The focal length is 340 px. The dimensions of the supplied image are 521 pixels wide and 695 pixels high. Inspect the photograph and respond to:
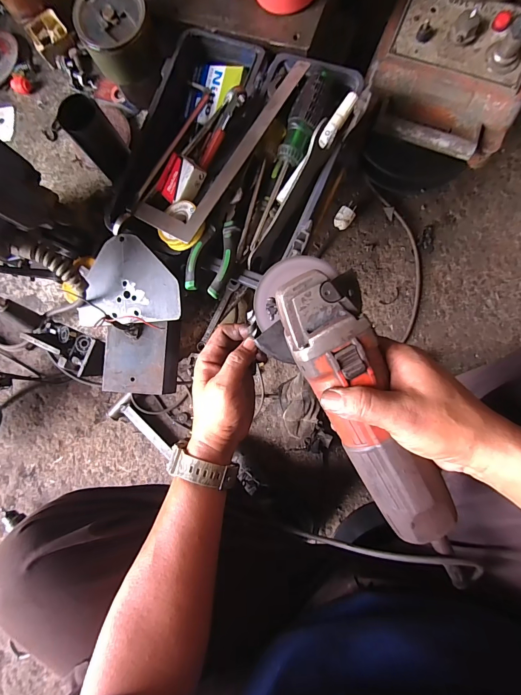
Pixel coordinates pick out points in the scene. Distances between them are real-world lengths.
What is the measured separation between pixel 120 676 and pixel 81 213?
0.539 metres

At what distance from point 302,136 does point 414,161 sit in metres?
0.475

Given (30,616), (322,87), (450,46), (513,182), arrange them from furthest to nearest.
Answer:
(513,182) → (450,46) → (322,87) → (30,616)

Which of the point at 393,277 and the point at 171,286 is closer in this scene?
the point at 171,286

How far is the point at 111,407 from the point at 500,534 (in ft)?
2.412

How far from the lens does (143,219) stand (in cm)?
40.4

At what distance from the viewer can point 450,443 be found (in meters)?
0.234

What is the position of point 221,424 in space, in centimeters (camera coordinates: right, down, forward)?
(-3.9, 7.8, 34.5)

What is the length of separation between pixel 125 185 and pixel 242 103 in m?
0.172

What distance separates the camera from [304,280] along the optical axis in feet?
0.912

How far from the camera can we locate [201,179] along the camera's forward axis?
0.396 m

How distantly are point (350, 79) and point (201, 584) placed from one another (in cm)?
55.3

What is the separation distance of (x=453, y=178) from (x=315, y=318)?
2.256 ft

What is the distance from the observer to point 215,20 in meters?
0.413

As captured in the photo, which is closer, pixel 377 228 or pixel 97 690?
pixel 97 690

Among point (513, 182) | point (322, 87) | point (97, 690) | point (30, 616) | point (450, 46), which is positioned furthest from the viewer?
point (513, 182)

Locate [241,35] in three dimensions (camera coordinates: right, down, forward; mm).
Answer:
(-23, -377, 412)

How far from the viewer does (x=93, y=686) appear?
0.892 ft

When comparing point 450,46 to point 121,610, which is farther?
point 450,46

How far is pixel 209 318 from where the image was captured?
47.4 cm

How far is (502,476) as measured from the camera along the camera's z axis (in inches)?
9.32

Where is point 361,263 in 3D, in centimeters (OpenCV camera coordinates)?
(22.4, -18.5, 75.3)

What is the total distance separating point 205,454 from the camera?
349 millimetres
